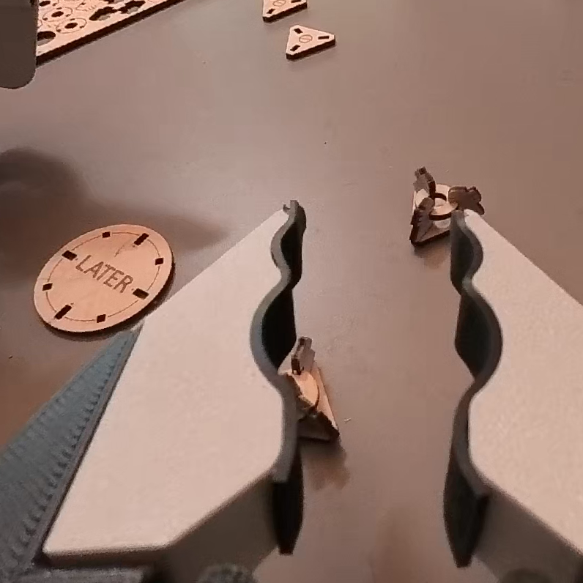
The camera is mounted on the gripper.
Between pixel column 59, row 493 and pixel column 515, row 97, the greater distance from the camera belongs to pixel column 515, row 97.
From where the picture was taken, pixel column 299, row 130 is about 28.1 centimeters away.
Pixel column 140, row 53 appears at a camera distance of 34.8 centimeters.
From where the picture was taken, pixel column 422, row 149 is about 25.7 centimeters away.
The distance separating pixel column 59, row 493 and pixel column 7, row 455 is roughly 1.1 centimeters.
